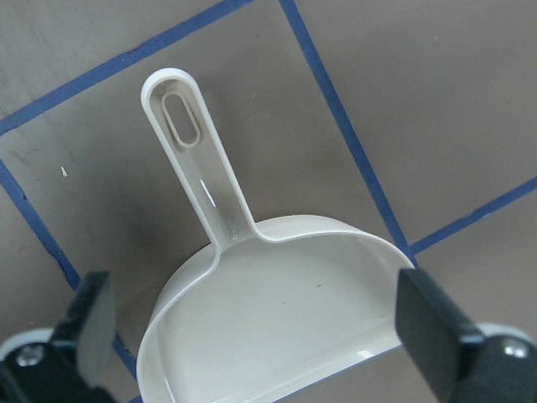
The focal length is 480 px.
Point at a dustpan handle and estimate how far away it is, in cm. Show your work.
Location: (172, 98)
Edge pixels: (159, 70), (235, 244)
Apparent size = √((235 - 159)² + (244 - 70)²) = 190 px
Actual size ≈ 14.4 cm
Distance = focal length · actual size / apparent size = 480 · 14.4 / 190 = 36.4 cm
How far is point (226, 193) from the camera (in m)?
0.363
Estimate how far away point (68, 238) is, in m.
0.357
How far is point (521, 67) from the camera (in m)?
0.367
